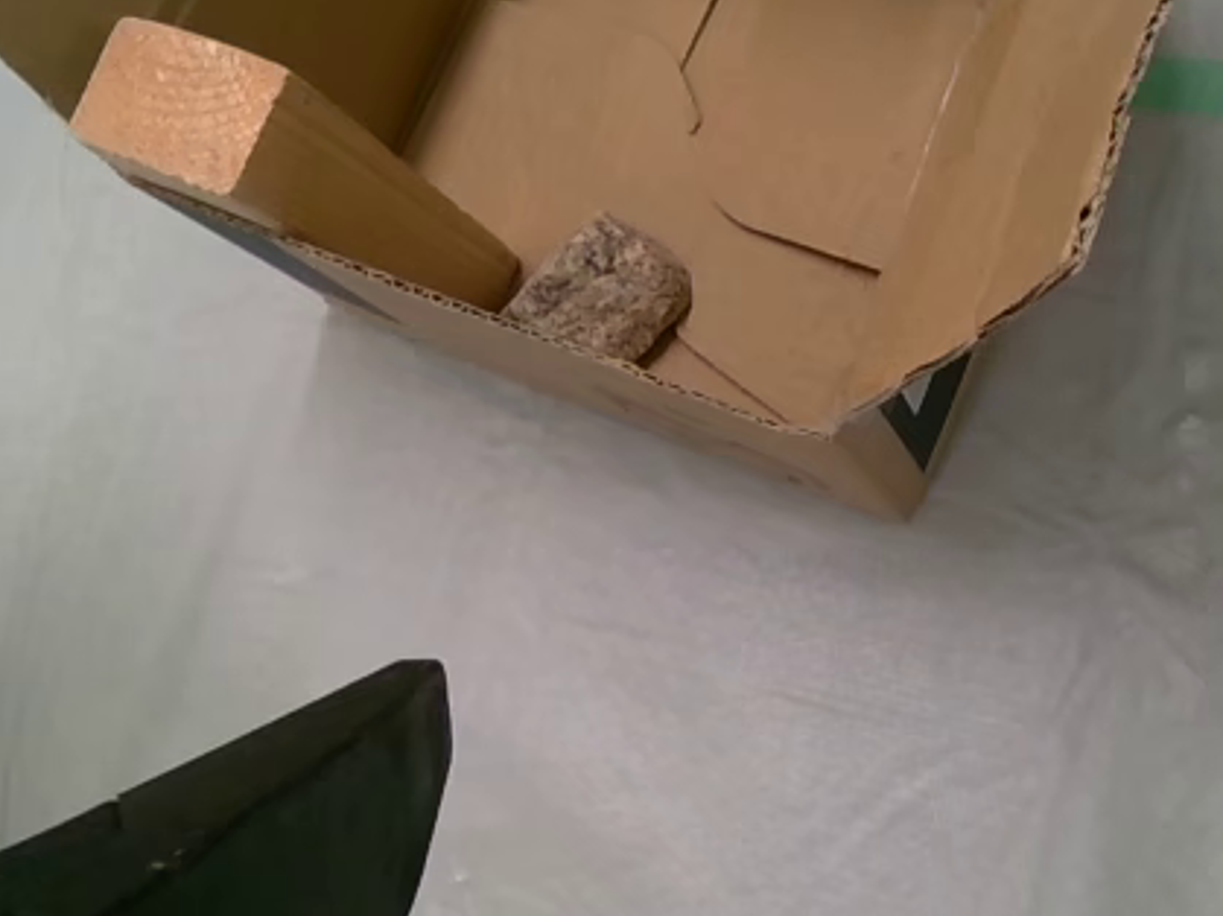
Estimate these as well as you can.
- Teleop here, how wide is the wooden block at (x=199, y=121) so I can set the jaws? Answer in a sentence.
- It's about 0.04 metres across.
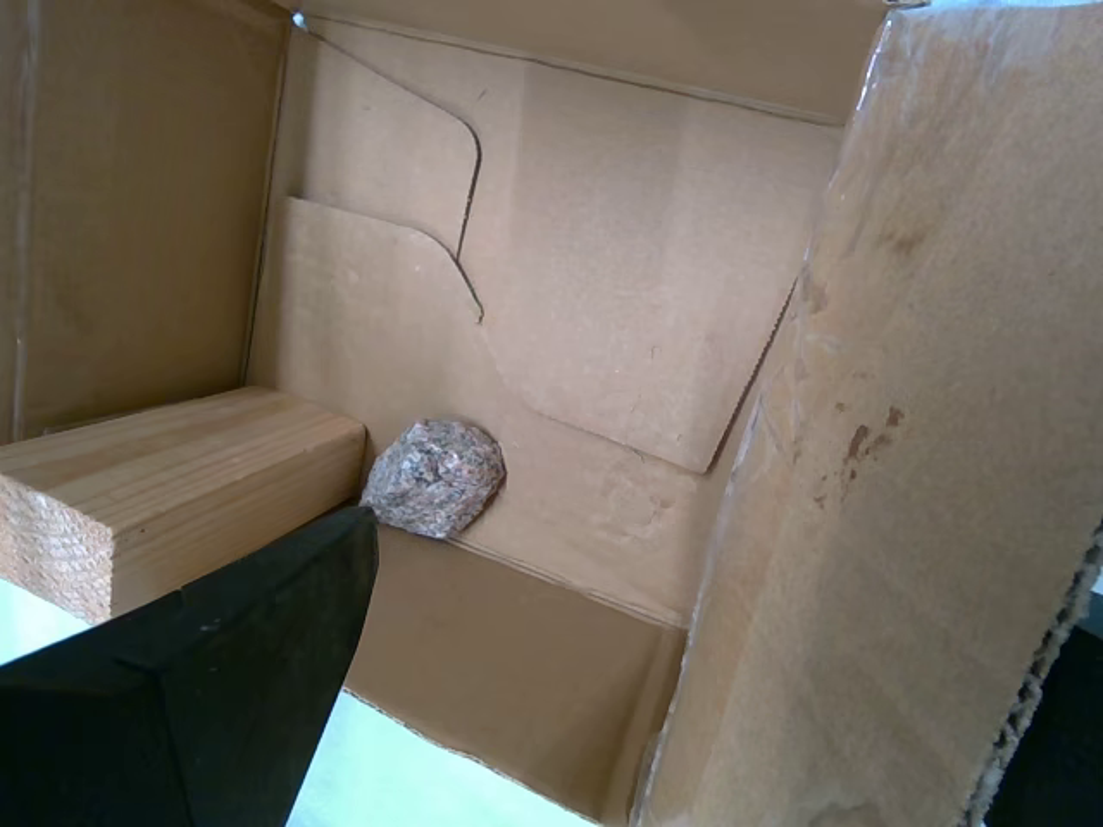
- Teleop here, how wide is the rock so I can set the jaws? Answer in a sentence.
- It's about 0.05 metres across.
